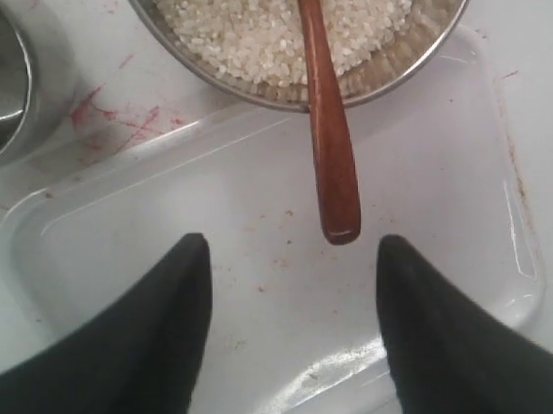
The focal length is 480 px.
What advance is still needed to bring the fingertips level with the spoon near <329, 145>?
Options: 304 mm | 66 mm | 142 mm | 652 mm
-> 66 mm
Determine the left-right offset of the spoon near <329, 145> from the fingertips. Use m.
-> right by 0.013 m
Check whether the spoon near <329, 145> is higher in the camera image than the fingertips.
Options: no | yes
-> yes
